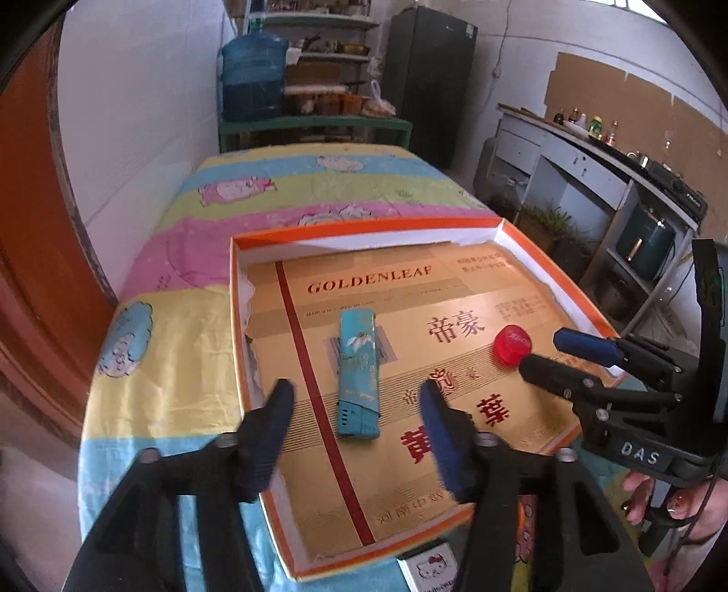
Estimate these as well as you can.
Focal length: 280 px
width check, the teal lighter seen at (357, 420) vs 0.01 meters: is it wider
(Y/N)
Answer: Y
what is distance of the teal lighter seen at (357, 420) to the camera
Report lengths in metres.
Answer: 0.13
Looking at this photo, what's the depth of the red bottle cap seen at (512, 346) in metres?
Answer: 0.18
